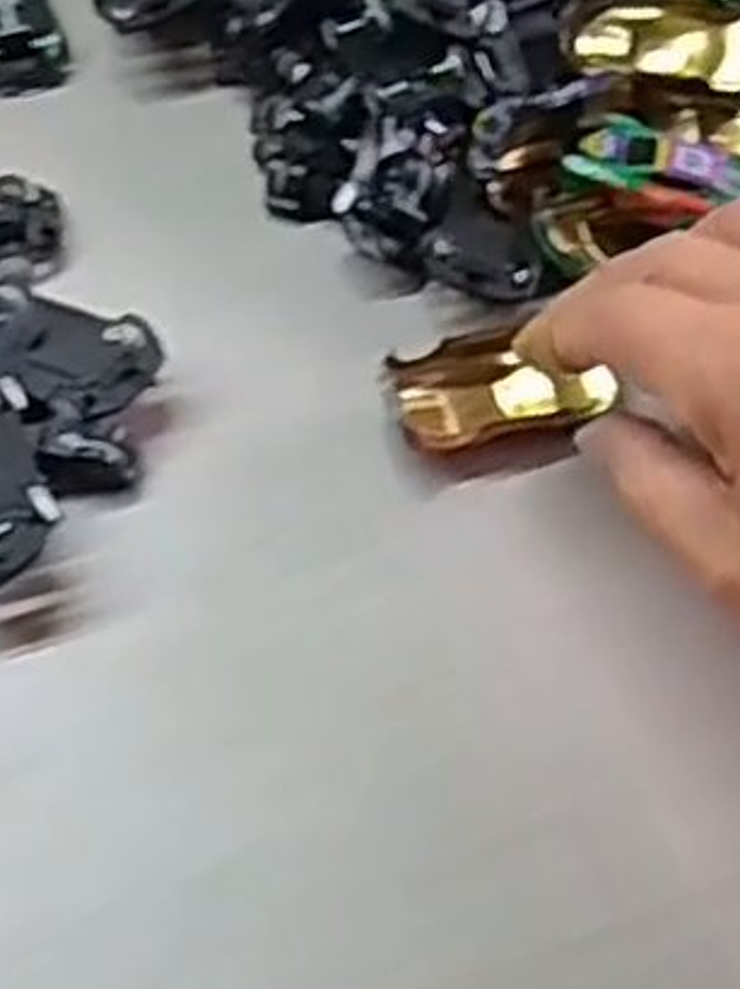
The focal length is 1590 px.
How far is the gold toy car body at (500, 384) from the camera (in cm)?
41.2
